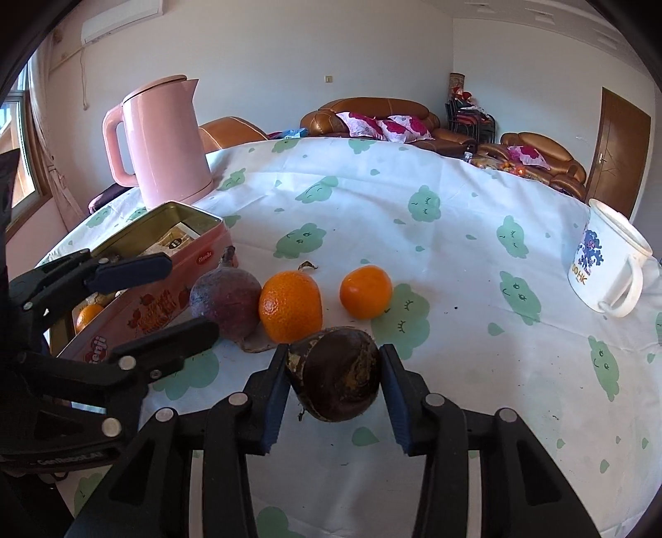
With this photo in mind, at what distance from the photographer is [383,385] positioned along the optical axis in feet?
0.34

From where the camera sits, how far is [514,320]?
0.537 ft

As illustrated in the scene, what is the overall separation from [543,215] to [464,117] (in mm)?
3807

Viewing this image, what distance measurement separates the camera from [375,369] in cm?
10.4

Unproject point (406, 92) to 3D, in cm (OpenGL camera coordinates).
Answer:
(100.7, 267.1, -268.1)

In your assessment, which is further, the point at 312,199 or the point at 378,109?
the point at 378,109

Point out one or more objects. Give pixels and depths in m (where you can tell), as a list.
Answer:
- white mug (608, 265)
- pink tin (157, 302): 0.163 m
- smaller orange (365, 292): 0.161 m
- large orange (290, 306): 0.139 m
- dark brown fruit (336, 375): 0.094 m
- pink kettle (164, 141): 0.278 m

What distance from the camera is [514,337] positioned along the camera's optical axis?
0.500 feet

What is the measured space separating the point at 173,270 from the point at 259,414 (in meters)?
0.15

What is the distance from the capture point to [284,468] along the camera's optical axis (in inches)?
4.07

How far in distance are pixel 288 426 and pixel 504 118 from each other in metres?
4.48

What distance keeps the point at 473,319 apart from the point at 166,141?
0.45 metres

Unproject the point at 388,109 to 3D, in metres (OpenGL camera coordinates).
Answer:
(0.638, 2.071, -2.419)

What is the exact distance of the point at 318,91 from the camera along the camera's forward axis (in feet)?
7.11

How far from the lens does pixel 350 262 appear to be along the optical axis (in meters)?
0.22

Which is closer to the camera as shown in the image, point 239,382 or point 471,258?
point 239,382

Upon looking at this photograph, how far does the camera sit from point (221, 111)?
1.79 metres

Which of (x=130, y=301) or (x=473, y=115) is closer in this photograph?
(x=130, y=301)
